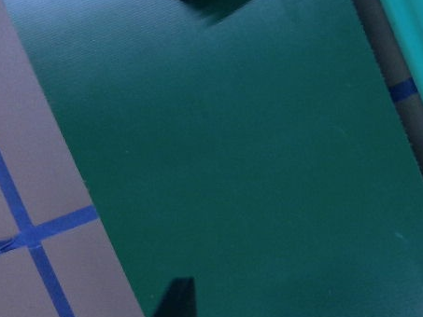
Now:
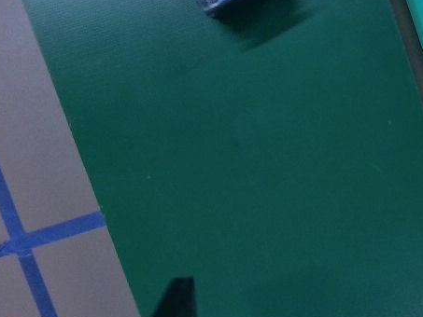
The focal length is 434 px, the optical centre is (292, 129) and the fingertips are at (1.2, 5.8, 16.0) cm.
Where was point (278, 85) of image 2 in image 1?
[241, 58]
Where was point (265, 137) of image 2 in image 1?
[234, 111]
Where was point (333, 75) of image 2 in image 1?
[293, 46]
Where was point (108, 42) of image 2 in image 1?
[80, 29]
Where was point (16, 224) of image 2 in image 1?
[24, 218]
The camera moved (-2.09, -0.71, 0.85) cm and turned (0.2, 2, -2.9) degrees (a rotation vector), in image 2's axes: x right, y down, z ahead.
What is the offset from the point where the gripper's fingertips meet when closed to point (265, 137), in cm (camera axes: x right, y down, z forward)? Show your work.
Same point in image 1: (234, 111)
Lens distortion: small
Without the rotation = (234, 111) rotated by (-0.2, -2, 2.9) degrees = (219, 109)
Shift in x = 219 - 265 = -46 px
Pixels from centre = 219 - 292 = -73 px
Depth = (focal length × move right - pixels from centre × move ahead) / shift = (434 × (-2.09) - (-73) × 0.85) / (-46) = (-907.06 - (-62.05)) / (-46) = -845.01 / (-46) = 18.4 cm
Right of the camera = (x - centre x) × depth / focal length = (265 - 292) × 18.4 / 434 = -1.1 cm
Down from the camera = (y - centre y) × depth / focal length = (137 - 129) × 18.4 / 434 = 0.3 cm
From the fingertips = (right, down, depth) - fingertips = (-1.1, 0.3, 18.4) - (1.2, 5.8, 16.0) = (-2.3, -5.5, 2.4) cm
Between the fingers? no
